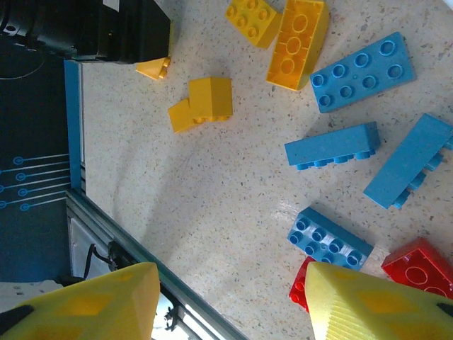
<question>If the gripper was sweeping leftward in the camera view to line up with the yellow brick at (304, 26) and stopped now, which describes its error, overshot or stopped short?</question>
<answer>overshot</answer>
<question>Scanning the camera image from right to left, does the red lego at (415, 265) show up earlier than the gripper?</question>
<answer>yes</answer>
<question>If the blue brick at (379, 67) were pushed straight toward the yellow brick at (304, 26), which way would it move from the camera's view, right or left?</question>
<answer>left</answer>
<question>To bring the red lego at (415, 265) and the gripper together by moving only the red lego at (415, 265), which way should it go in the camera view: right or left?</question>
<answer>left</answer>
